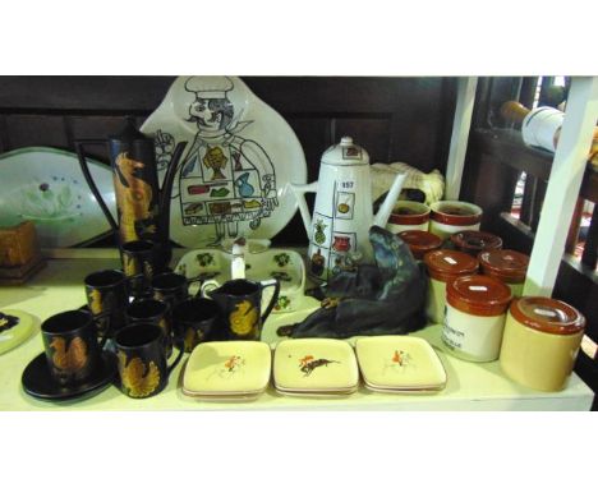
[request] Is it the white ceramic plate at (225, 161) or the small ceramic jar at (541, 343) that's closer to the camera?
[reply] the small ceramic jar
[request] Order the spot at (234, 178) and the black coffee pot at (137, 189) by distance to the camera: which is closest?
[reply] the black coffee pot at (137, 189)
[request] what's the real distance the black coffee pot at (137, 189) to the small ceramic jar at (541, 343)
A rough figure will do. Write numbers in words.
[reply] sixty-three centimetres
[request] Compute the depth of the white coffee pot at (343, 208) in camera coordinates. A rough figure will do. Write numbers in words.
[reply] one hundred five centimetres
[request] Am I right that the spot at (8, 406) is closer to the camera than the spot at (46, 193), or not? Yes or no?
[reply] yes
[request] Give me the range from the camera to the spot at (263, 355). A rough figure will do. Write numbers in words.
[reply] ninety-two centimetres
[request] what's the real distance the white coffee pot at (343, 208) to the white ceramic plate at (225, 161)
A rough figure will do. Write numbers in words.
[reply] twenty-seven centimetres
[request] How much distance lies between the spot at (8, 406) and the spot at (263, 355), point to point? A rough figure will do. Write numbers in words.
[reply] thirty-four centimetres
